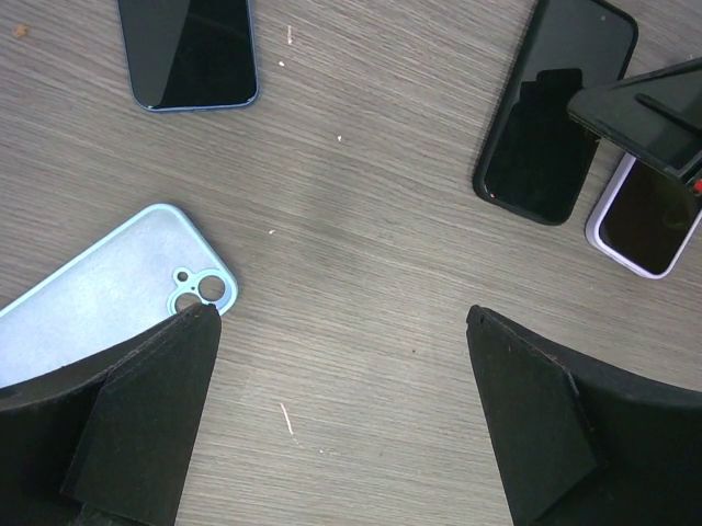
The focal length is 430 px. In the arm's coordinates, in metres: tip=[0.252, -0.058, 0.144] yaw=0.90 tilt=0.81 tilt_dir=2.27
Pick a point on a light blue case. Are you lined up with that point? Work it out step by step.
Light blue case: pixel (123, 285)
Where the gripper would land, going straight down: (301, 277)
Error right in the picture ≈ -0.106 m
Error up in the picture ≈ -0.003 m
Picture right, in the arm's axes = (cos(yaw), sin(yaw)) = (cos(0.90), sin(0.90)) = (0.622, 0.783)
Picture up, in the arm's axes = (-sin(yaw), cos(yaw)) = (-0.783, 0.622)
Move = error right × picture right + error up × picture up = -0.106 × (0.622, 0.783) + (-0.003) × (-0.783, 0.622) = (-0.064, -0.085) m
Goal = tip + move = (0.252, -0.058) + (-0.064, -0.085) = (0.188, -0.143) m
Distance to move = √((-0.064)² + (-0.085)²) = 0.106 m
Lined up (within 0.02 m)? 0.106 ≥ 0.02, so no
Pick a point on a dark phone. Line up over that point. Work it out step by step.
Dark phone: pixel (654, 210)
Where the gripper would land, going straight down: (301, 277)
Error right in the picture ≈ 0.255 m
Error up in the picture ≈ 0.044 m
Picture right, in the arm's axes = (cos(yaw), sin(yaw)) = (cos(0.90), sin(0.90)) = (0.622, 0.783)
Picture up, in the arm's axes = (-sin(yaw), cos(yaw)) = (-0.783, 0.622)
Move = error right × picture right + error up × picture up = 0.255 × (0.622, 0.783) + 0.044 × (-0.783, 0.622) = (0.124, 0.227) m
Goal = tip + move = (0.252, -0.058) + (0.124, 0.227) = (0.376, 0.169) m
Distance to move = √(0.124² + 0.227²) = 0.259 m
Lined up before the move (within 0.02 m)? 0.259 ≥ 0.02, so no
